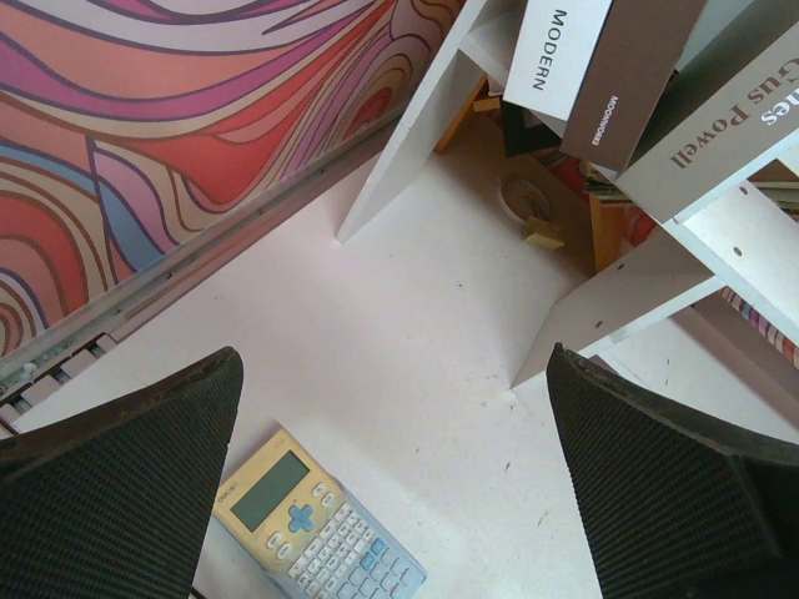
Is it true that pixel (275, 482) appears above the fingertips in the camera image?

no

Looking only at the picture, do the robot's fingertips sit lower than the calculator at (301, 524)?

no

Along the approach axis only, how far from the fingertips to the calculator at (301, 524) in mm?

19

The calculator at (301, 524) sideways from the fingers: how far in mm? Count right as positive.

-69

